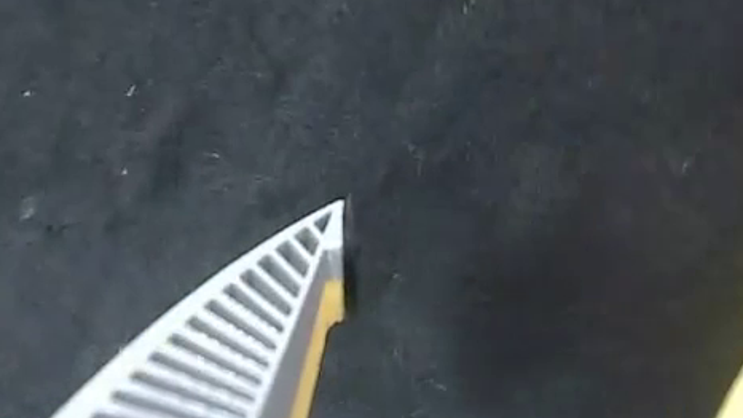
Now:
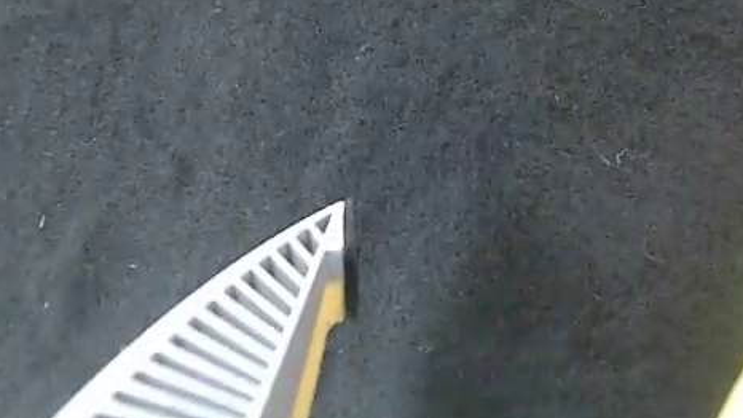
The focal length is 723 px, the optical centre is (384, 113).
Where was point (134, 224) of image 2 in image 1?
[227, 118]
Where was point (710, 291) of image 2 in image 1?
[728, 305]
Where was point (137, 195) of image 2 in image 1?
[234, 91]
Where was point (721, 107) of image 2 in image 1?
out of view
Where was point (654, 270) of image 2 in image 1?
[686, 277]
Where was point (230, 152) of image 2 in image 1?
[330, 74]
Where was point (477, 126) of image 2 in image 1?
[564, 110]
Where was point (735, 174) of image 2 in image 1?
out of view
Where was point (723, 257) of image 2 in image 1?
out of view
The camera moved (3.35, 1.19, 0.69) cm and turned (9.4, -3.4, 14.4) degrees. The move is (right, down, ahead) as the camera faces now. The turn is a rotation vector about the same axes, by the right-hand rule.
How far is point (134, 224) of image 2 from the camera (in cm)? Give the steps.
In image 1: (227, 118)
Lens distortion: small
With the camera's turn undone = (227, 118) rotated by (-9.4, 3.4, -14.4) degrees = (290, 270)
Parallax in x = 290 - 134 = 156 px
Pixels from centre = 290 - 384 = -94 px
Depth = (focal length · move right - pixels from centre · move ahead) / parallax = (723 · 3.35 - (-94) · 0.69) / 156 = (2422.05 - (-64.86)) / 156 = 2486.91 / 156 = 15.9 cm
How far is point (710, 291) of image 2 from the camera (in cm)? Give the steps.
In image 1: (728, 305)
Lens distortion: small
With the camera's turn undone = (728, 305) rotated by (-9.4, 3.4, -14.4) degrees = (857, 339)
Parallax in x = 857 - 710 = 147 px
Pixels from centre = 857 - 384 = 473 px
Depth = (focal length · move right - pixels from centre · move ahead) / parallax = (723 · 3.35 - 473 · 0.69) / 147 = (2422.05 - 326.37) / 147 = 2095.68 / 147 = 14.3 cm
